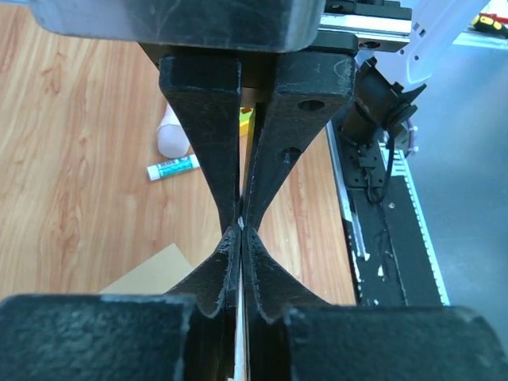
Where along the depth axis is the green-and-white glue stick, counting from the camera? 47.4 cm
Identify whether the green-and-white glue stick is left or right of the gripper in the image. left
